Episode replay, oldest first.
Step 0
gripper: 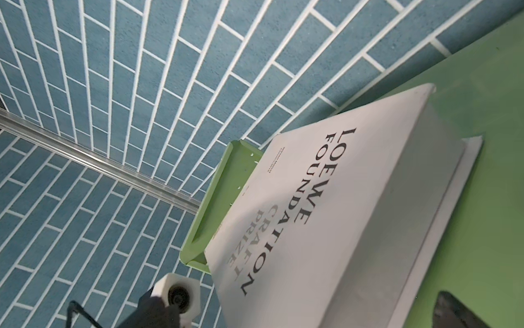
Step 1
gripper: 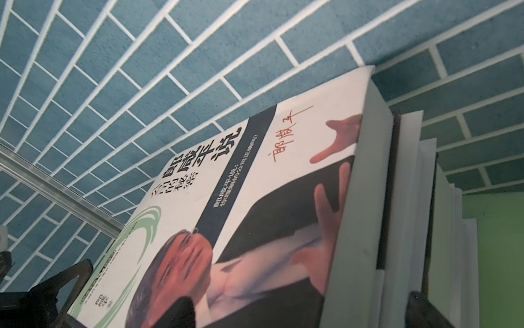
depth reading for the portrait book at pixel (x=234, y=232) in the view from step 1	6.1 inches.
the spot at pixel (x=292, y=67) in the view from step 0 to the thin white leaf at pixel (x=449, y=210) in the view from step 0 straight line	11.1 inches.
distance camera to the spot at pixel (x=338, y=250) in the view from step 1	4.0 inches.
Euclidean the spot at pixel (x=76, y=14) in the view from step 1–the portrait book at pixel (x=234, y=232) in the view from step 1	13.5 inches.
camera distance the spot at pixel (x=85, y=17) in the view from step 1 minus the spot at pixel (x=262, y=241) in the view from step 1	8.6 inches.
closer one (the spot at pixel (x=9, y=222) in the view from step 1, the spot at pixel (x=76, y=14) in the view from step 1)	The spot at pixel (x=76, y=14) in the view from step 1.
